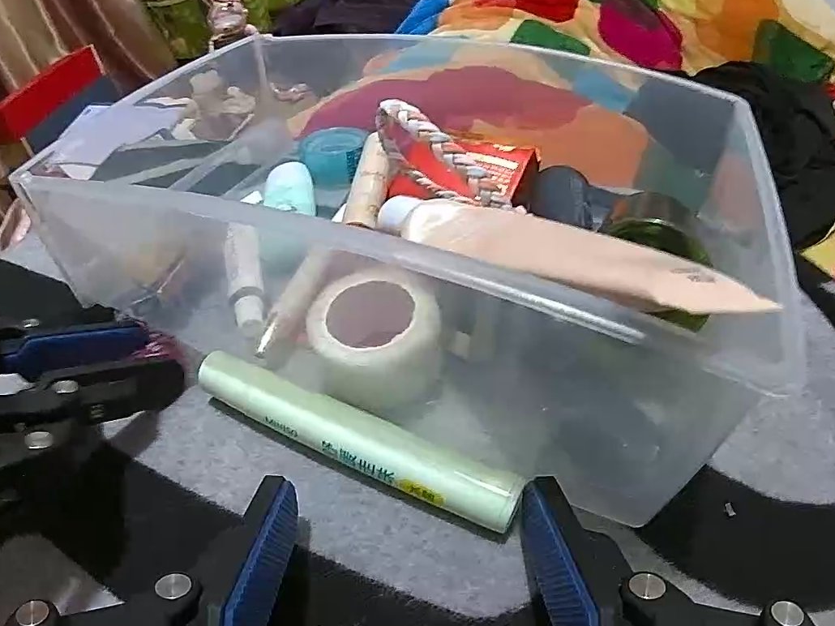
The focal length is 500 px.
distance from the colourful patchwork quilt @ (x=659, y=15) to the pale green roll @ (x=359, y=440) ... 79 centimetres
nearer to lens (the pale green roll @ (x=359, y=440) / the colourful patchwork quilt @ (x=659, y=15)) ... the pale green roll
